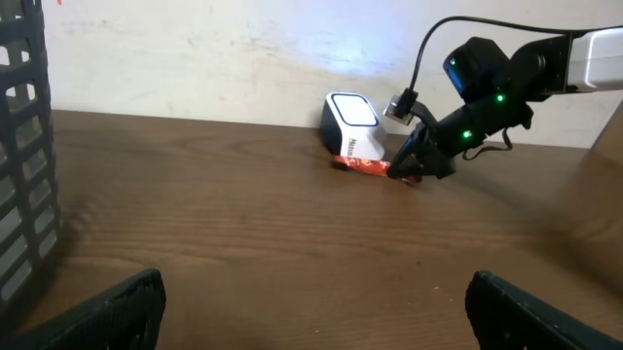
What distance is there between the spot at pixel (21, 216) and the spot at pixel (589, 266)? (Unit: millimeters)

Straight line: 601 mm.

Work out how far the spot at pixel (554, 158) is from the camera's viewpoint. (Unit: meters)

About 0.769 m from the camera.

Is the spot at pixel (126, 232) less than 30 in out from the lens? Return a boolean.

True

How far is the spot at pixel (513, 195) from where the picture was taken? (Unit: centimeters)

The depth is 55.7 cm.

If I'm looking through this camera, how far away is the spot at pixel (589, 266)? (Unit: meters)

It's roughly 0.417 m from the lens.

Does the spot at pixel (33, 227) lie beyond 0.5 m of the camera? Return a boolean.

False

